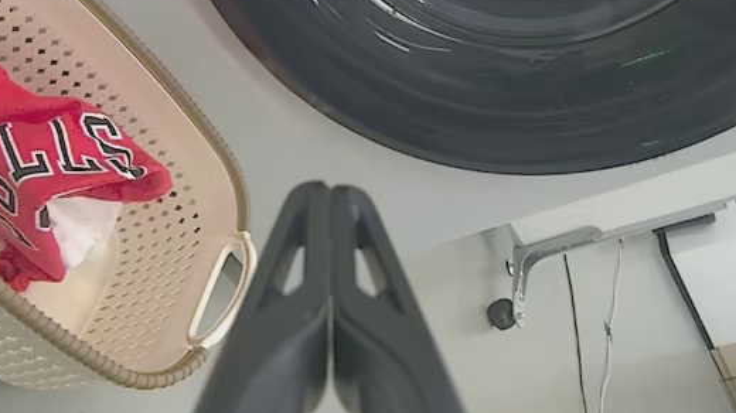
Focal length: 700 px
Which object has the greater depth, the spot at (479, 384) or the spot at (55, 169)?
That's the spot at (479, 384).
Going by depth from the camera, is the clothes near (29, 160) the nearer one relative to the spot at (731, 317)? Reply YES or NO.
YES
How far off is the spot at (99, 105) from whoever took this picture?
About 20.6 inches.
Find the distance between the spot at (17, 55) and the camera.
Looks like 19.4 inches.
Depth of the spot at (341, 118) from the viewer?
Somewhere near 19.7 inches.
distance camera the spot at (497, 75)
That's 18.5 inches.
